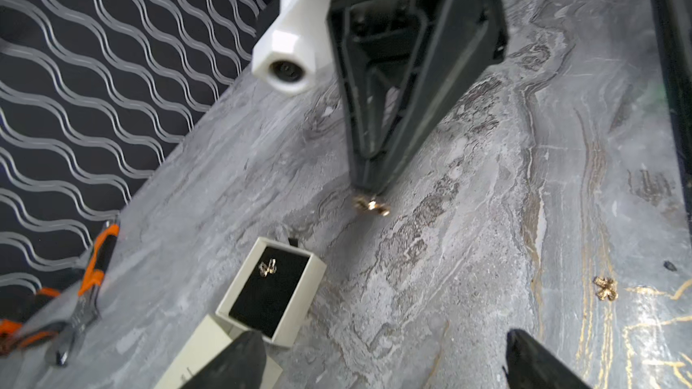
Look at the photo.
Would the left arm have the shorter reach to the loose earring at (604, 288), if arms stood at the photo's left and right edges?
no
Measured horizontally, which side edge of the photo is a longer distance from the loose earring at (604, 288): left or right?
left
